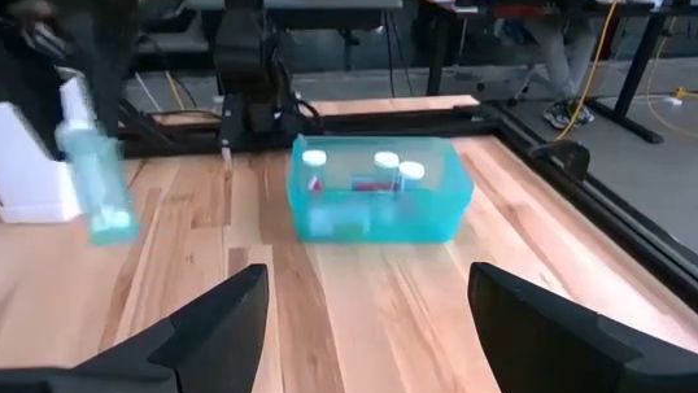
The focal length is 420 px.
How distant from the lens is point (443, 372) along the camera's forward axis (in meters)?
0.306

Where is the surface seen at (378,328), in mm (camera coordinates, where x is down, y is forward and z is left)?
(108, 338, -24)

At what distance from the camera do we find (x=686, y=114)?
310.6 centimetres

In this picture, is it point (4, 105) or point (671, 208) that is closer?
point (4, 105)

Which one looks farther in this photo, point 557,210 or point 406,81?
point 406,81

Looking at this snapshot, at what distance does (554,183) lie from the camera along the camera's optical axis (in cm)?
53.9

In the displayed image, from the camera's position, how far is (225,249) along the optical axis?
1.357 ft

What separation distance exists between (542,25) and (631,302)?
274.7 centimetres

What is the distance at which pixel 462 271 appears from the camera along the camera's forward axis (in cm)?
40.1

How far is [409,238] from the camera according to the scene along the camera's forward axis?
0.430 metres

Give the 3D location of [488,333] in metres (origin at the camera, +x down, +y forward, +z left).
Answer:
(0.031, 0.094, -0.031)

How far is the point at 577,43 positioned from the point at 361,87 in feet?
4.852

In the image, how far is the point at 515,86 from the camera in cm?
344.1

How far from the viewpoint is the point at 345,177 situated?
491 millimetres

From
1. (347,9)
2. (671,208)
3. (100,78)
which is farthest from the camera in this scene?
(671,208)

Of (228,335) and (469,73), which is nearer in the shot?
(228,335)

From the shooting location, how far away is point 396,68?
136.73 inches

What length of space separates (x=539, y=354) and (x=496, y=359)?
1.7cm

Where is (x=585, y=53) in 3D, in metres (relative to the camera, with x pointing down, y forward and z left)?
(-0.919, 2.756, -1.524)

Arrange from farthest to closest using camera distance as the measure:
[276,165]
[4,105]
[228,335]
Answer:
[276,165], [4,105], [228,335]

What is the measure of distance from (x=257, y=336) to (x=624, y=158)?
291.1 centimetres

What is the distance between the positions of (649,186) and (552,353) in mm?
2645

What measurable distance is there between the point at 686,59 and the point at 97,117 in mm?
5354
